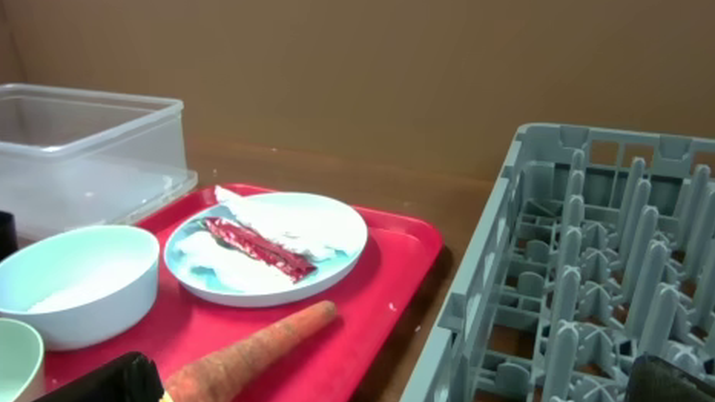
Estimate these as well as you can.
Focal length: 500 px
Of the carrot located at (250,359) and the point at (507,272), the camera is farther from the point at (507,272).
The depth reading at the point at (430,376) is twenty-one centimetres.
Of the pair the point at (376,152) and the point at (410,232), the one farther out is the point at (376,152).
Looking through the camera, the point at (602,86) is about fifty-two centimetres away.
